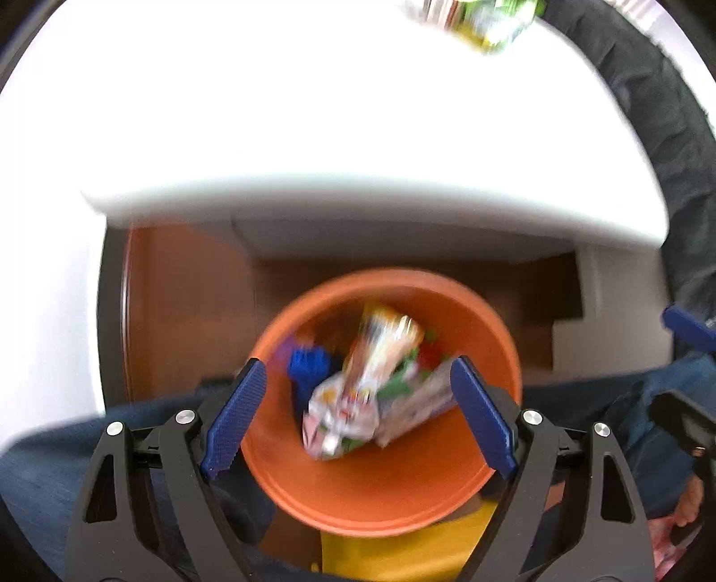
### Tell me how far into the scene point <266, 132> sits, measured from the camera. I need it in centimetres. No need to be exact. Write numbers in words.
twelve centimetres

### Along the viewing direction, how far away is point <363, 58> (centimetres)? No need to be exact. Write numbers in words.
fourteen centimetres

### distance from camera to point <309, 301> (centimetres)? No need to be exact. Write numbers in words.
twenty centimetres

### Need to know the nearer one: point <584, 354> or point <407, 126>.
point <407, 126>

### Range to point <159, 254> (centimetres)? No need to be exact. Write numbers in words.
forty-three centimetres

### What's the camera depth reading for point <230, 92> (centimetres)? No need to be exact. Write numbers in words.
twelve centimetres

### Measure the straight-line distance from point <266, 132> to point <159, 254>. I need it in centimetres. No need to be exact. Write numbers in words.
forty-seven centimetres

